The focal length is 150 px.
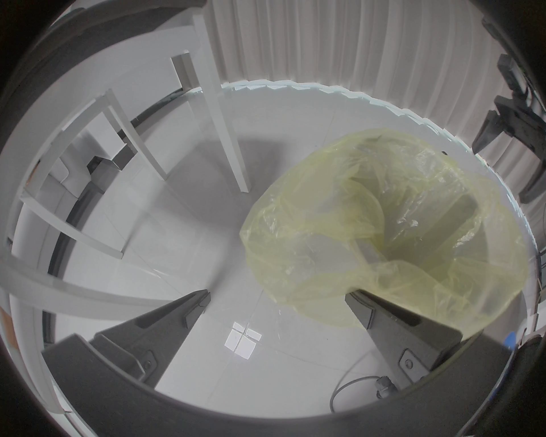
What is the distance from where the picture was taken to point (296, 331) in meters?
0.252

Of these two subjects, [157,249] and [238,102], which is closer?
[157,249]

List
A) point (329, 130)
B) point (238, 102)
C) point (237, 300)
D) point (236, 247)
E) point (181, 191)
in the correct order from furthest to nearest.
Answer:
1. point (238, 102)
2. point (329, 130)
3. point (181, 191)
4. point (236, 247)
5. point (237, 300)

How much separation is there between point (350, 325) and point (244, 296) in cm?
23.3

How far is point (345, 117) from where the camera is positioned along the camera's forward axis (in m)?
0.630

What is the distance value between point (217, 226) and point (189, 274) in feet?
0.472

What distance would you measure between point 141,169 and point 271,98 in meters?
0.882

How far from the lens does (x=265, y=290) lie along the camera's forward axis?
29.6 cm

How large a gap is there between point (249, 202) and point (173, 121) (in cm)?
104.1

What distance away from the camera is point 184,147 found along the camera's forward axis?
600 millimetres

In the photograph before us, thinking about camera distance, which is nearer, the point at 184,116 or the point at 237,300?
the point at 237,300

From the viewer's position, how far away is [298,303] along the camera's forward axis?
0.273 m

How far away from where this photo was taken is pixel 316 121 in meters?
0.611

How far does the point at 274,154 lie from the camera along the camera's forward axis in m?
0.502

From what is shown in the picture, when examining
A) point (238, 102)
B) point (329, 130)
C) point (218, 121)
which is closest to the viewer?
point (218, 121)

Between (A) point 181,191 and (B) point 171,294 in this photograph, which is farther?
(A) point 181,191

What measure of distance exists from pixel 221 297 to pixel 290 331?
0.541 ft

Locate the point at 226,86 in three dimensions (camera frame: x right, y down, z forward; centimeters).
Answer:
(-47.5, -132.7, 113.1)

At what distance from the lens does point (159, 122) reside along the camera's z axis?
89.9cm

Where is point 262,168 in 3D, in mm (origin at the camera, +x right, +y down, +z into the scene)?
(-38, -165, 471)

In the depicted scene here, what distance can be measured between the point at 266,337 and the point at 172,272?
0.279m

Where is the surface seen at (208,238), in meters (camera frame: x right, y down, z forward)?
(-0.170, 0.053, 0.365)

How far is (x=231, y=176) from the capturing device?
1.524 feet
